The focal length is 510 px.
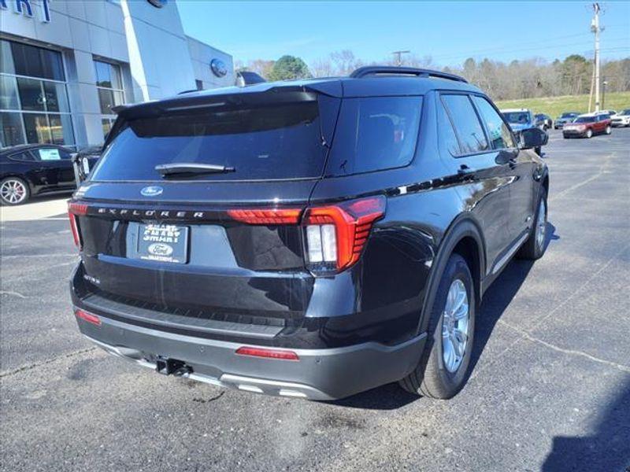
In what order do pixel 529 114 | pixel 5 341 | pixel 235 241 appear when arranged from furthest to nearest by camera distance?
1. pixel 529 114
2. pixel 5 341
3. pixel 235 241

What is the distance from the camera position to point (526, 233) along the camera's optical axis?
5074 mm

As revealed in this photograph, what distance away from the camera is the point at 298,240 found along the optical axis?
217cm

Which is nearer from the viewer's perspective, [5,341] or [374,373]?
[374,373]

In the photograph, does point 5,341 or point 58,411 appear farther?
point 5,341

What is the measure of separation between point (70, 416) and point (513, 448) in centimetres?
252

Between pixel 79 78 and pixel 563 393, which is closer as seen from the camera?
pixel 563 393

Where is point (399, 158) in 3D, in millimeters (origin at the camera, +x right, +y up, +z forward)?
(434, 397, 2625)

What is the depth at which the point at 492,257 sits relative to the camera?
3822mm

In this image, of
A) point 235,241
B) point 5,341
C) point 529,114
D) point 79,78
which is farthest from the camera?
point 529,114

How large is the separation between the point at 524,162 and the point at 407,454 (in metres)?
3.21

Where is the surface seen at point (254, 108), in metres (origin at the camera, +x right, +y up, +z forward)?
(-0.29, 0.62, 2.48)

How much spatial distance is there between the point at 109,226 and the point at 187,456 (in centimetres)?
127

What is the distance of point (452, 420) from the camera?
2.85 metres

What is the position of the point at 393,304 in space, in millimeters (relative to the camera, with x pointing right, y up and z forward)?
(365, -321, 2385)

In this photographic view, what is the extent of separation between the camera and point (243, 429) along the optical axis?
113 inches

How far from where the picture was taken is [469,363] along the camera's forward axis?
344 centimetres

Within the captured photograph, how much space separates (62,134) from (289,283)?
22828mm

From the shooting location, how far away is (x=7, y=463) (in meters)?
2.66

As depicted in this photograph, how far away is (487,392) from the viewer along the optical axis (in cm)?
312

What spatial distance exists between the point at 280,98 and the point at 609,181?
12.5 meters

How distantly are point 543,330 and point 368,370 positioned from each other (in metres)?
2.21

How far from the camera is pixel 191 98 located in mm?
2633
